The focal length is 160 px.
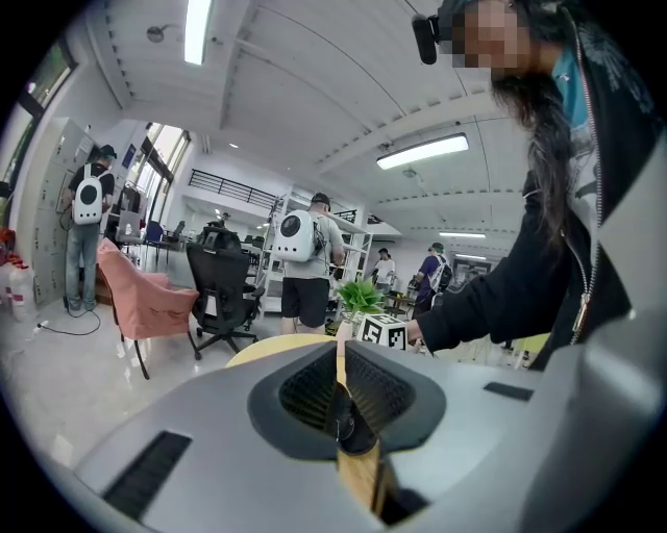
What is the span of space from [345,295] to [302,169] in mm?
3251

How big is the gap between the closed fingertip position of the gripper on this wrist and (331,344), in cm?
1.3

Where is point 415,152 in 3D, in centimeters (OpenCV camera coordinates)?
(95.2, -136.0, 152.3)

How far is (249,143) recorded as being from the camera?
226.1cm

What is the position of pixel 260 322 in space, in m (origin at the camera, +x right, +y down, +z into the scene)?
(-1.061, 0.792, 2.024)

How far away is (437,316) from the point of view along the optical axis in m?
0.295

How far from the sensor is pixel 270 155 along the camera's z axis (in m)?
2.682

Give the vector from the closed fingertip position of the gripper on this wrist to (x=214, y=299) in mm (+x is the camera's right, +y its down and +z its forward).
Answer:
(-918, 197, 890)

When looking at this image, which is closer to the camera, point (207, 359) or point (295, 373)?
point (295, 373)

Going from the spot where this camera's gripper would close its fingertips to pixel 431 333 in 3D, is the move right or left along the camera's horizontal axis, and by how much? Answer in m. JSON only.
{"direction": "right", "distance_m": 0.195}

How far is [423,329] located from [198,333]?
1942 millimetres

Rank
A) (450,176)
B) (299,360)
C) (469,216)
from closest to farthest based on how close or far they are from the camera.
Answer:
1. (299,360)
2. (450,176)
3. (469,216)

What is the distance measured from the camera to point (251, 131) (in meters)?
1.988

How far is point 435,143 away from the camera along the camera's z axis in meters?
1.271

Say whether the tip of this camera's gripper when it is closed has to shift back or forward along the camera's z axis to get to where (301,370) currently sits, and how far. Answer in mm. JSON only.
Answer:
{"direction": "back", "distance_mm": 41}

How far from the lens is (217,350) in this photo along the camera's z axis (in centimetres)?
118.9

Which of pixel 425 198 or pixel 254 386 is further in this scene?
pixel 425 198

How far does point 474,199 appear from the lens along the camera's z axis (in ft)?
7.723

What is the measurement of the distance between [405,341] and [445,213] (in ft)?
14.025

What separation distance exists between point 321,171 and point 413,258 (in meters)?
3.756

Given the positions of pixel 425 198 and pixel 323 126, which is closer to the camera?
pixel 323 126

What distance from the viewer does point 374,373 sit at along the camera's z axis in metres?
0.075

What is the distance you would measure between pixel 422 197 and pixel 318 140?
97.60 inches

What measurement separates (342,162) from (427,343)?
2.841 m

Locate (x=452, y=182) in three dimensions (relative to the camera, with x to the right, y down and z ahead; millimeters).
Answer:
(2114, -1508, 2260)

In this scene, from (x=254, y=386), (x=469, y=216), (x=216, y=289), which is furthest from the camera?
(x=469, y=216)

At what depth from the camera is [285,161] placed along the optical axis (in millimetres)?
2775
